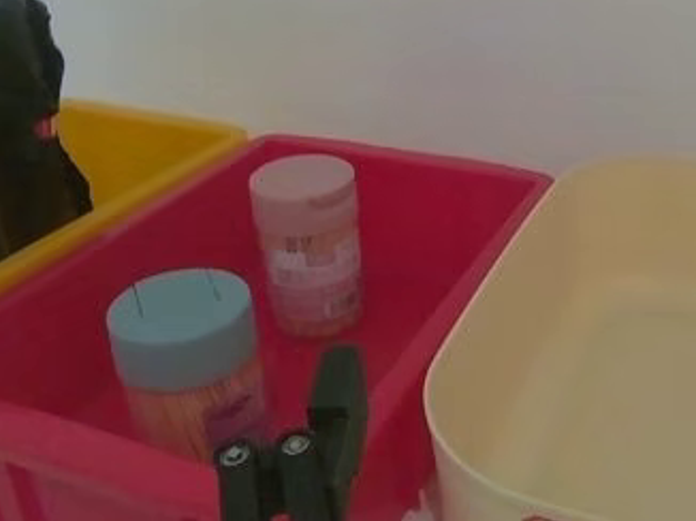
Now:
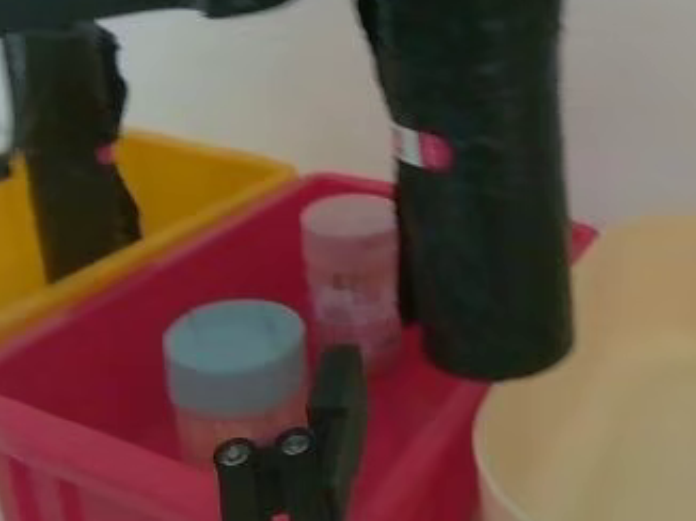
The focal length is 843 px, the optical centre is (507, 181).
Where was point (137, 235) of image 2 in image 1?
[86, 209]
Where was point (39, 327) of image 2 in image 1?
out of view
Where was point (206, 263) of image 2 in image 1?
[153, 234]
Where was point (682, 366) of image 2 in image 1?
[641, 308]
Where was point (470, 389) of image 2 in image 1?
[424, 343]
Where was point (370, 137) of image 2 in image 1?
[319, 95]
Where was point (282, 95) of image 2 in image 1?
[227, 56]
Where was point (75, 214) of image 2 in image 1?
[16, 191]
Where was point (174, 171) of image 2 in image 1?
[118, 141]
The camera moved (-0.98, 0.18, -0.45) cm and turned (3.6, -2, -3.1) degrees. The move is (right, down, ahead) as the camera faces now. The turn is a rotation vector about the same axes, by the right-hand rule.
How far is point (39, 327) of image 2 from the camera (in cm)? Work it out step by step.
In image 1: out of view, so can't triangulate
Depth by eye ≈ 33.0 cm
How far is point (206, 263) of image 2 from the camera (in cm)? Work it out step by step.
In image 1: (153, 234)
Lens distortion: small
Without the rotation = (153, 234) rotated by (-3.6, 2, 3.1) degrees = (182, 268)
Disparity in x = 182 − 206 = -24 px
Pixels from centre = 182 − 507 = -325 px
Depth = (focal length × move right − pixels from centre × move ahead) ÷ disparity = (843 × (-0.98) − (-325) × (-0.45)) ÷ (-24) = (-826.14 − 146.25) ÷ (-24) = -972.39 ÷ (-24) = 40.5 cm
